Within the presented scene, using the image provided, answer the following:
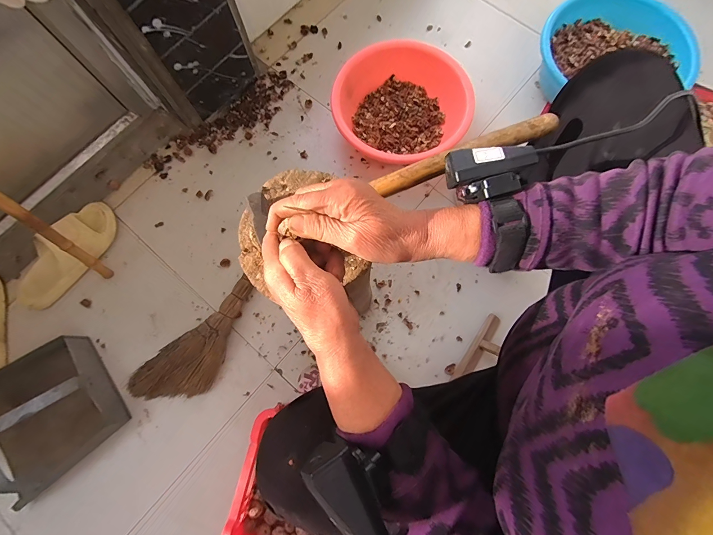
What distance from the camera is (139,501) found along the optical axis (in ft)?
2.298

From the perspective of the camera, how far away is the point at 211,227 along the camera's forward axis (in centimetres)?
83.6

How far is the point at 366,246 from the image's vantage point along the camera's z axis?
26.0 cm

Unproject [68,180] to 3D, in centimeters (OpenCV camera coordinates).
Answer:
(-75.9, -22.9, 85.1)

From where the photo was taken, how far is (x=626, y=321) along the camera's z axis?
205 mm

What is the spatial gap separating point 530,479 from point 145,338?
2.732 ft

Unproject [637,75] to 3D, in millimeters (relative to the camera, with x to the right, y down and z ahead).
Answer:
(341, -232, 390)

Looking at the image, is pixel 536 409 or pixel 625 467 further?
pixel 536 409

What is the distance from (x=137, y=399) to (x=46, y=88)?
2.376ft

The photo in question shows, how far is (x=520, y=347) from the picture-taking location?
0.338 metres

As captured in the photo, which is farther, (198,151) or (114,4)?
(198,151)

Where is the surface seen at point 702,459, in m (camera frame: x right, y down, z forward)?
(0.157, 0.087, 0.147)

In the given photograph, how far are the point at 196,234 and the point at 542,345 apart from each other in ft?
2.639

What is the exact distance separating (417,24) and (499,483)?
1.198 metres

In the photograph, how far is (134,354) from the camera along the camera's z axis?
759 mm

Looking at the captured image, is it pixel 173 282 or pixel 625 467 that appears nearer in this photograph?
pixel 625 467

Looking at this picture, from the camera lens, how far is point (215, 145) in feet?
2.916

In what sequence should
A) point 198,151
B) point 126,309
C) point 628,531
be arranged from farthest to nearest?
1. point 198,151
2. point 126,309
3. point 628,531

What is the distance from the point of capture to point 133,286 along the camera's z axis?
2.636ft

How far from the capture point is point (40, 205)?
82.1 cm

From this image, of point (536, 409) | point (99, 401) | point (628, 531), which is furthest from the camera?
point (99, 401)

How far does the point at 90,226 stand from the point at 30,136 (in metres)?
0.226

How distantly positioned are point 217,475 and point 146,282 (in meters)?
0.478
